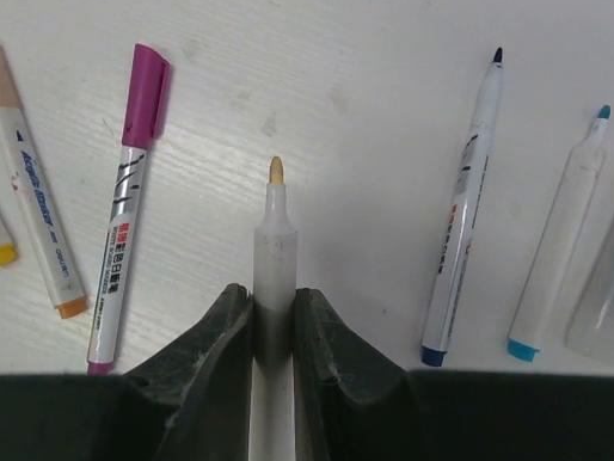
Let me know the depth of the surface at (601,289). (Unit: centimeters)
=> 19.8cm
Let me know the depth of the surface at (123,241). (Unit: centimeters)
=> 19.2cm
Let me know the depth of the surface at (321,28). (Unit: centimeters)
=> 19.9cm
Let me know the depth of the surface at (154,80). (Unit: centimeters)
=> 19.0cm
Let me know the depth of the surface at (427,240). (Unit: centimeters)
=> 20.4cm
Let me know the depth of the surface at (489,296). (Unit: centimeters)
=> 20.5cm
